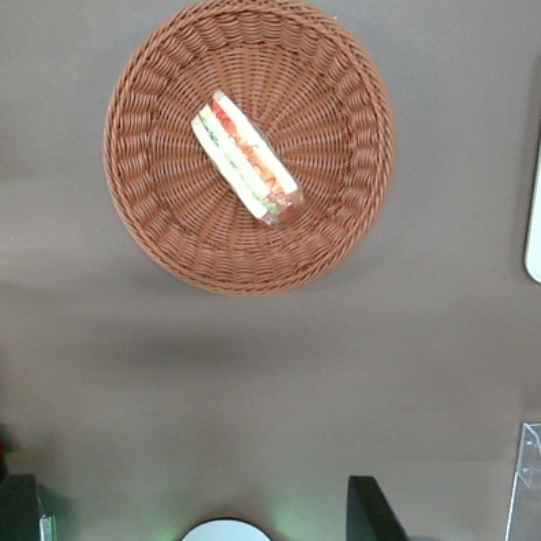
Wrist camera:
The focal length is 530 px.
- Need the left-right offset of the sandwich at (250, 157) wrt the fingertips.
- Roughly 1.1 inches right.
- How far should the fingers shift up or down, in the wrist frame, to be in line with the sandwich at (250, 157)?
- Go 5.6 inches up.
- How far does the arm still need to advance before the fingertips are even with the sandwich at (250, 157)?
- The sandwich at (250, 157): 14.2 inches.
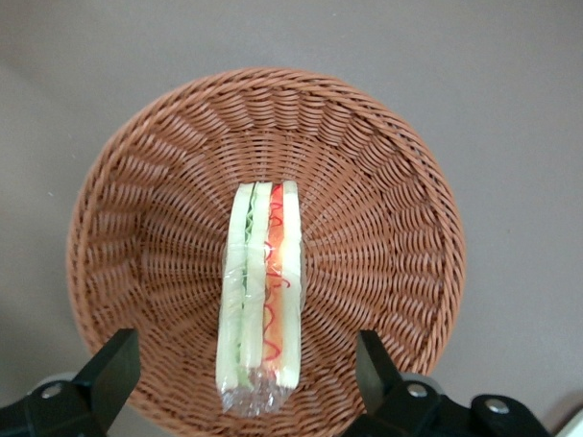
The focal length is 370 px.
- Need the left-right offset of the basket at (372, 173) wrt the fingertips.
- Roughly 3.6 inches right.
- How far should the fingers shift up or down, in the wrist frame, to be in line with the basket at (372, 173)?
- Go 2.5 inches up.
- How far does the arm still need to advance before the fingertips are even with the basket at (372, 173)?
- The basket at (372, 173): 6.1 inches.
